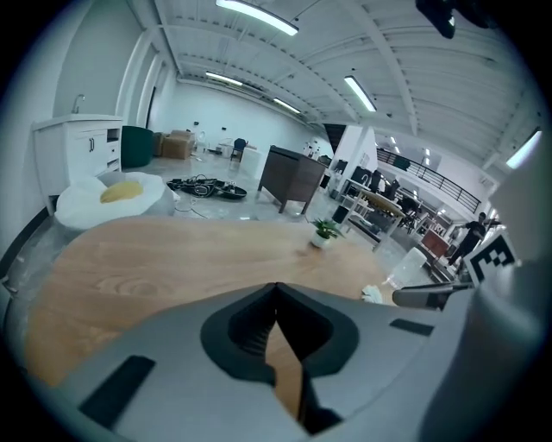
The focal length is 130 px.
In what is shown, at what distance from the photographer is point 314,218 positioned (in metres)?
1.886

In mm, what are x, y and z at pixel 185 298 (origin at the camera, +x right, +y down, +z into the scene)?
(-133, 117, 154)

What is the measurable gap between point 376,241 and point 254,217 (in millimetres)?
1119

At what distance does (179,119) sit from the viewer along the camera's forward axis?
3.098 metres

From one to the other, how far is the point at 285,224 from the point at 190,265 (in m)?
0.319

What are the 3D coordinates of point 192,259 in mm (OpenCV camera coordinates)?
(-154, 74, 216)

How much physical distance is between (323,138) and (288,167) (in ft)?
16.817

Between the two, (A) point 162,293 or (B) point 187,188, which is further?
(B) point 187,188

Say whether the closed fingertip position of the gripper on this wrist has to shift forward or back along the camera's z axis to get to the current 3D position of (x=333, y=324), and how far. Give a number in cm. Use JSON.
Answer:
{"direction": "back", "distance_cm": 5.4}

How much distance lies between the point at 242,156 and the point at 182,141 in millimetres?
1699

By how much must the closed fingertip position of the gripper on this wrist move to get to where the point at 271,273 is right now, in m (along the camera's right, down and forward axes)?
(-0.014, 0.056, 0.146)

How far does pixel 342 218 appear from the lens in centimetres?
205.8

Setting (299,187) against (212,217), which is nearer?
(212,217)

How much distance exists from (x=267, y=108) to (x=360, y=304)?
218.74 inches

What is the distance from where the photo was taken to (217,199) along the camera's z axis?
1401mm

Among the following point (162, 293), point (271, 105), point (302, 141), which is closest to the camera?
point (162, 293)

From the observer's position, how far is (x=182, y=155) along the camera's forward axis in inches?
99.71

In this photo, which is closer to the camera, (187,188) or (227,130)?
(187,188)

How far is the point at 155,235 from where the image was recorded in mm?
220

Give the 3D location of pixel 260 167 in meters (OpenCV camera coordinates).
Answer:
(-0.301, -1.198, 2.789)

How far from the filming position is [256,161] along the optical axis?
2.773m

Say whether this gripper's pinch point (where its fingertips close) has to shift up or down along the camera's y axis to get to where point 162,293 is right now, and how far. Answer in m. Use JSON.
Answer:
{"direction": "down", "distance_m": 0.056}

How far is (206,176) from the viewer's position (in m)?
2.003

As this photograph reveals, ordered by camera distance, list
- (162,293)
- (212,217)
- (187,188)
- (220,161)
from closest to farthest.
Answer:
(162,293) → (212,217) → (187,188) → (220,161)

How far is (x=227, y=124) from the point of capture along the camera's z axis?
3.774m

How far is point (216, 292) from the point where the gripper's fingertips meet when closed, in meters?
0.140

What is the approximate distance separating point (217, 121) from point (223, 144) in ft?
2.793
